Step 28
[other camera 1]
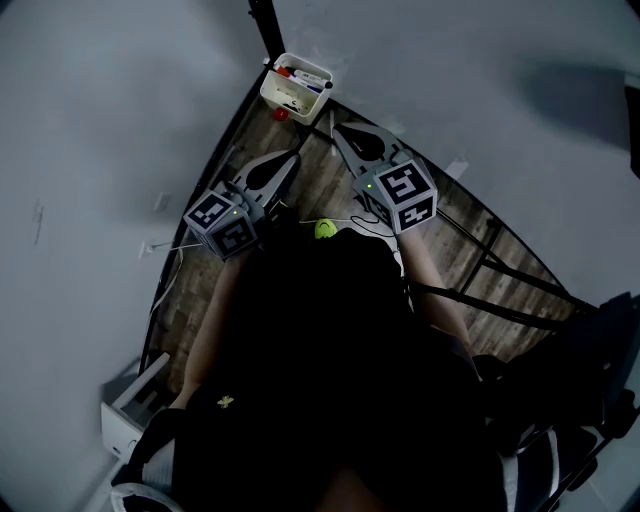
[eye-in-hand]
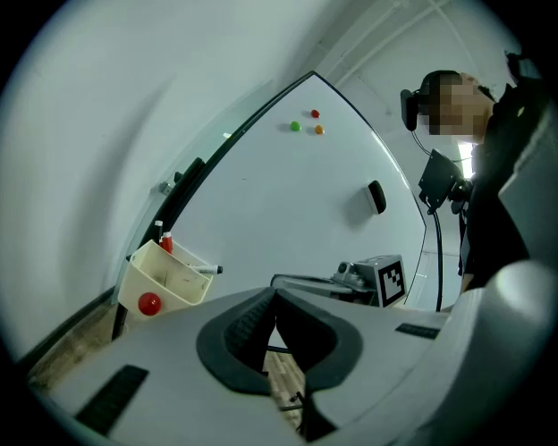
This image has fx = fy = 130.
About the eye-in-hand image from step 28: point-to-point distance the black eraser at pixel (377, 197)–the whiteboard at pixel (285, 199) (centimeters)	31.6
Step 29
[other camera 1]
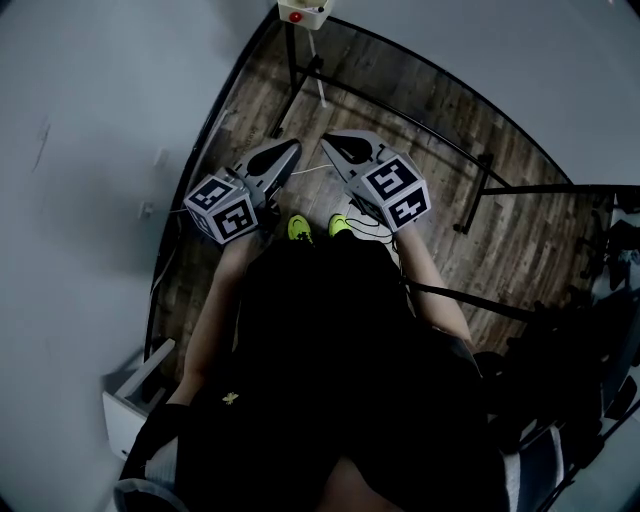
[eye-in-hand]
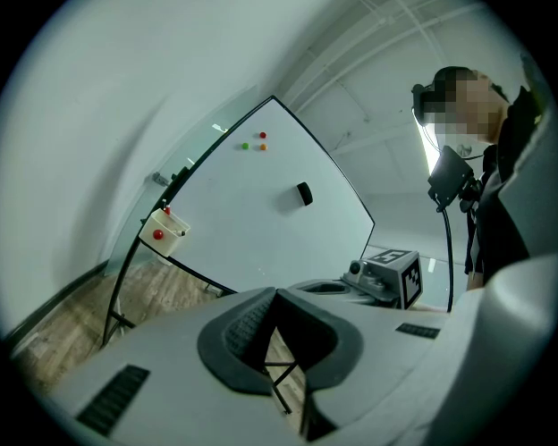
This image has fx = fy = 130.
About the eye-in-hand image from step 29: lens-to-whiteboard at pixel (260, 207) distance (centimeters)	56.1
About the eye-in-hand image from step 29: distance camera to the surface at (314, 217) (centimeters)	69.1
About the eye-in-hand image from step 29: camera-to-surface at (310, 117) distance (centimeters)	226.6
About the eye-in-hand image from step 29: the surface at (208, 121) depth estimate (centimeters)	98.1
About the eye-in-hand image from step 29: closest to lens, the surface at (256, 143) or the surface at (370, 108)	surface at (256, 143)
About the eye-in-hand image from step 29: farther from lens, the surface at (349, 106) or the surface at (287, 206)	surface at (349, 106)
